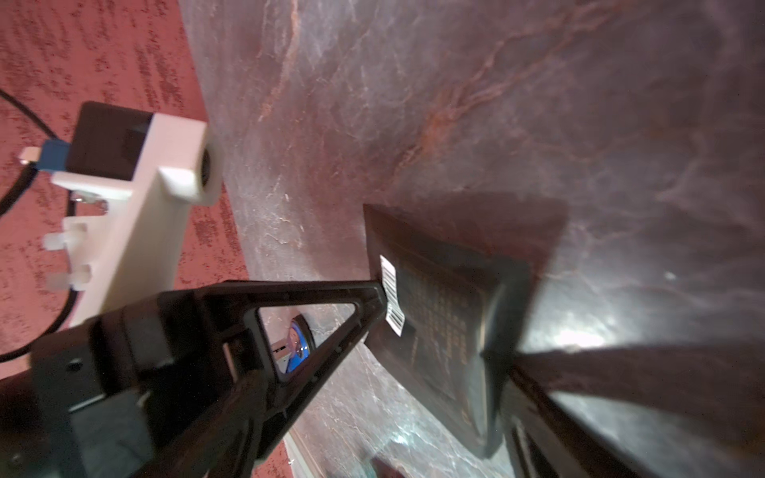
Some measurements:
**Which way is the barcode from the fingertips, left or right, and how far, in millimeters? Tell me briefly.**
Something like 7 millimetres to the right.

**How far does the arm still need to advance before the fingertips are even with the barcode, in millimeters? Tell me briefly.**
Roughly 40 millimetres.

